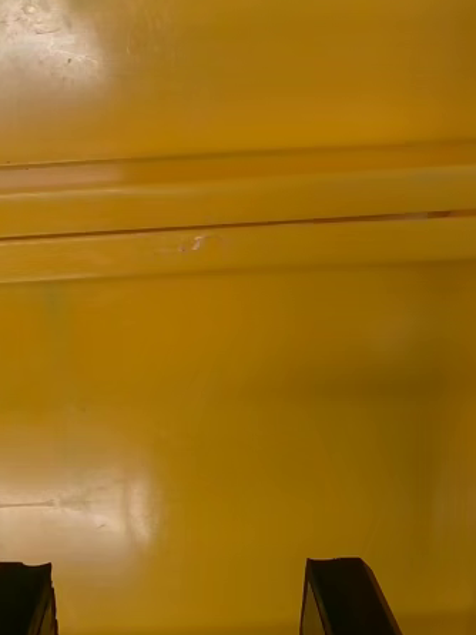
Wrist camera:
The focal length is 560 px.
What distance separates the spot at (90, 36) from the camera in inches?
8.8 in.
the depth at the spot at (322, 37) in inches?
9.1 in.
In three-dimensional space, how far apart are the spot at (322, 37) and the spot at (237, 103) in inches?
1.7 in.
Determine whether the spot at (237, 103) or the spot at (386, 415) is closer to the camera.
The spot at (237, 103).
I need the actual distance from the spot at (90, 36) to the spot at (386, 415), not the on-screen one. (Unit: inches)
8.8 in.
Depth estimate for the spot at (398, 4), please. (Unit: inches)
9.1 in.
In this picture, how far from the camera is the spot at (264, 370) in inches?
10.9 in.
